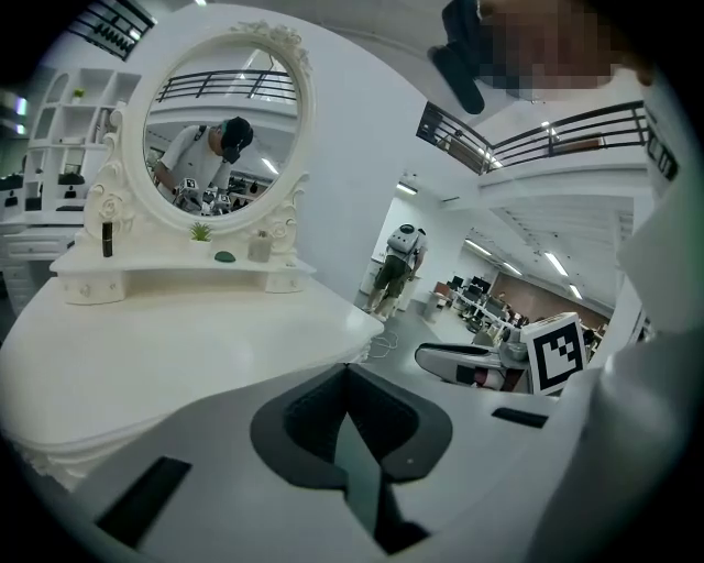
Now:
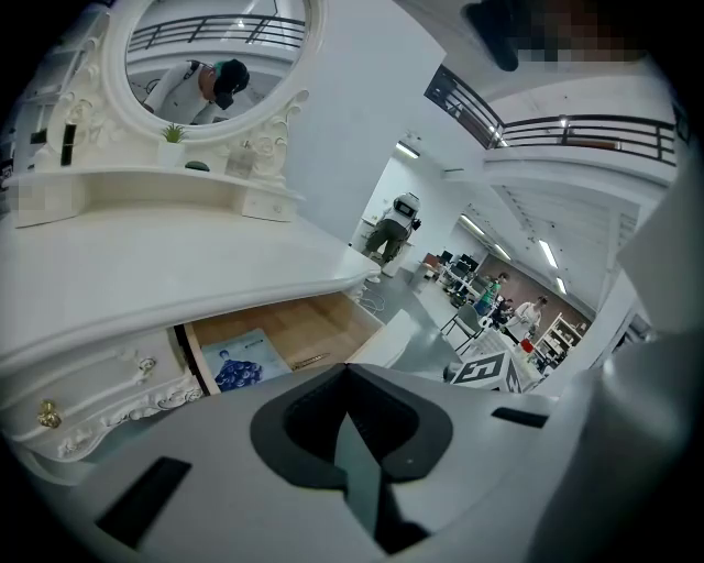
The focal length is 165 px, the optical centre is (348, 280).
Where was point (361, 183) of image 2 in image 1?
[363, 240]
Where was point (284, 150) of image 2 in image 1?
[294, 227]
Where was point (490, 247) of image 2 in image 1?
[499, 266]
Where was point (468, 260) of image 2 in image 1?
[479, 282]
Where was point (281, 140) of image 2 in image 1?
[290, 220]
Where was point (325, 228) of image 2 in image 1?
[334, 283]
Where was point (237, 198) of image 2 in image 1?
[259, 278]
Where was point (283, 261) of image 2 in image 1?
[304, 340]
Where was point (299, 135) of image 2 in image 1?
[305, 206]
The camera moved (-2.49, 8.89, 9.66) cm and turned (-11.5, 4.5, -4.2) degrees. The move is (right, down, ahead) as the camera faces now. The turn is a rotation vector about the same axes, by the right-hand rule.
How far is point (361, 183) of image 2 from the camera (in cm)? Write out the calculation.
Same point in image 1: (363, 240)
Lens distortion: too large to triangulate
Depth by eye ≈ 74.5 cm
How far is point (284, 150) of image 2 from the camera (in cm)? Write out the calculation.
Same point in image 1: (294, 227)
Lens distortion: too large to triangulate
Depth by eye ≈ 42.1 cm
